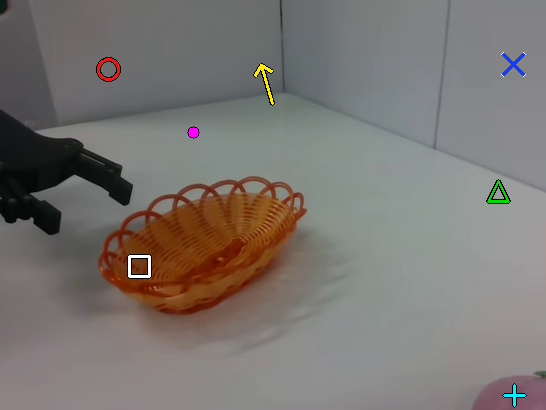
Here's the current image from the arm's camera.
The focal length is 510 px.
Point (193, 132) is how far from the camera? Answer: 74.0 cm.
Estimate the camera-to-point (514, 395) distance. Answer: 22.7 cm.
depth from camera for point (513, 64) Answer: 50.0 cm.
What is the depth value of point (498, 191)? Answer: 51.0 cm.
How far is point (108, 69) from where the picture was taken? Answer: 80.6 cm.
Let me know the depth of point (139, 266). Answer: 37.7 cm.
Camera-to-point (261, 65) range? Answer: 91.7 cm.
